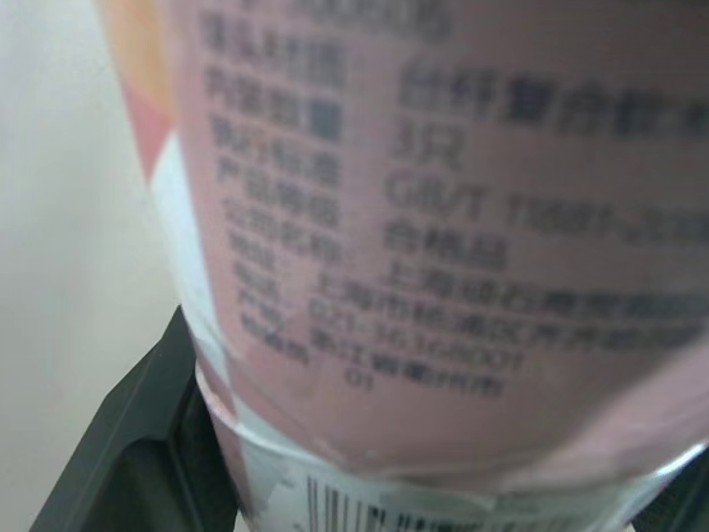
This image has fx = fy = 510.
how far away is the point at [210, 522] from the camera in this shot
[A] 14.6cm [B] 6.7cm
[B]
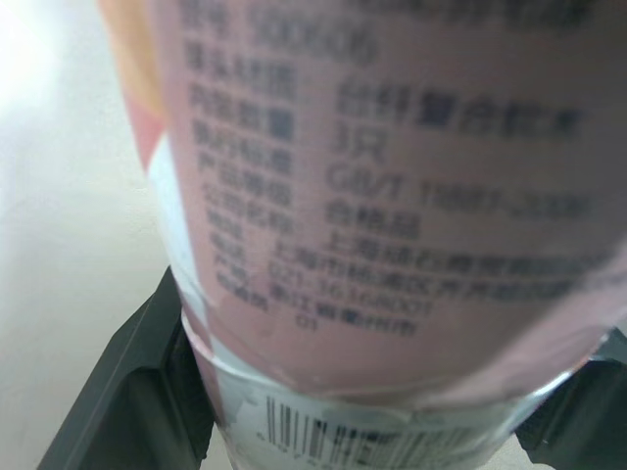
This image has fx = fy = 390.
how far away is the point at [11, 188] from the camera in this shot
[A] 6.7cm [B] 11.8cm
[B]
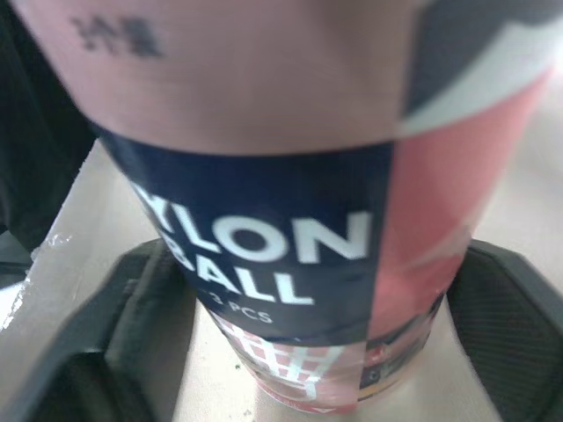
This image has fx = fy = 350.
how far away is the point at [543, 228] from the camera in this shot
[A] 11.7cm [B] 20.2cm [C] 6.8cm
[A]
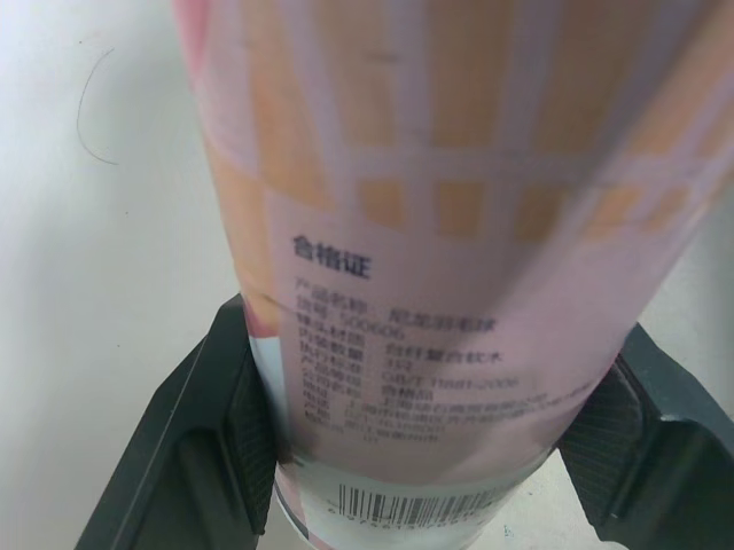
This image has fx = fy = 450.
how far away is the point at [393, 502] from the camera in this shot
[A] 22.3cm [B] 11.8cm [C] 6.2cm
[C]
